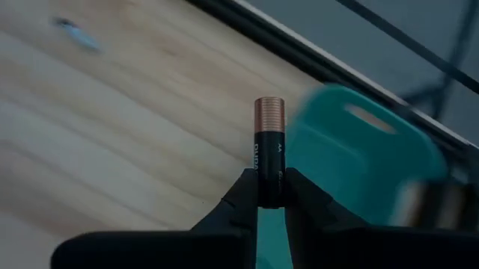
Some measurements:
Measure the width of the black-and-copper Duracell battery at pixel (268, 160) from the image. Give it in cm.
1.3 cm.

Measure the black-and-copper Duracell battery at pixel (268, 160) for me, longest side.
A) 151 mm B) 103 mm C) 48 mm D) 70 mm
C)

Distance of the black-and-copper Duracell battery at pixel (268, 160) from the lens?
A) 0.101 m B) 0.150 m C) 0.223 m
A)

